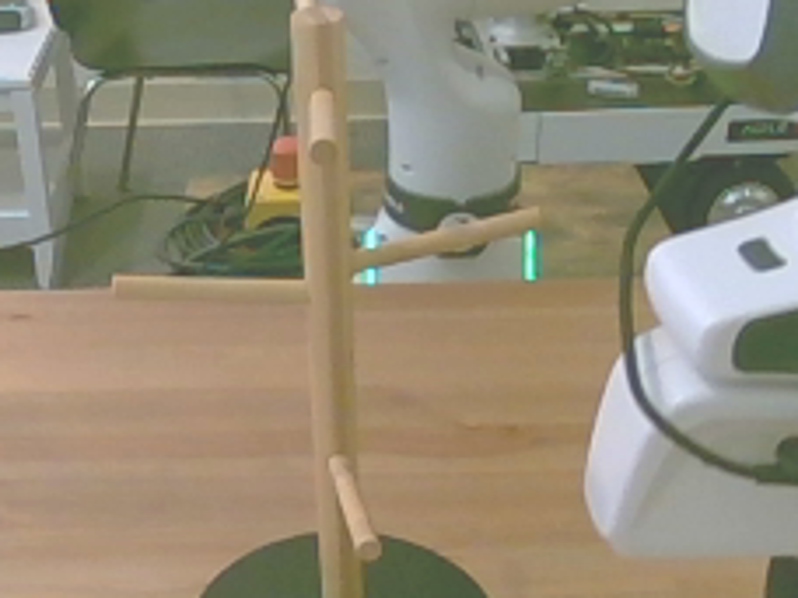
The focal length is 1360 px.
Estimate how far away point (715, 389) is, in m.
0.436
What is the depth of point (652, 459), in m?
0.453
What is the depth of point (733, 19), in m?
0.457
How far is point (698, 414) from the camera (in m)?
0.447
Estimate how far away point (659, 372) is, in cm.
44.6
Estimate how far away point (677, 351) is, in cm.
44.9
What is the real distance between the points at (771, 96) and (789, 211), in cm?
4.1
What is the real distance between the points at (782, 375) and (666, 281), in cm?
4.9
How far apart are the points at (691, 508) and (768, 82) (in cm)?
14.5
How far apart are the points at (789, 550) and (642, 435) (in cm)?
8.6
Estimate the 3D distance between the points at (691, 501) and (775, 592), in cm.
8.0
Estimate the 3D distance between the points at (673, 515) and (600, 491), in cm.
2.6
